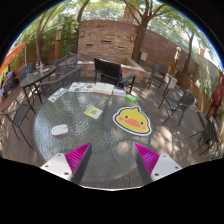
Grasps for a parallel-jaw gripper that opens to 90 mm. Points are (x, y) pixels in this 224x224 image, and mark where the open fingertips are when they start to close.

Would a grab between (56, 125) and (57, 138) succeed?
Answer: Yes

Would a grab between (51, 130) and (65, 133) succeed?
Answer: No

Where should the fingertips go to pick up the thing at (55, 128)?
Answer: [[56, 125], [59, 138]]

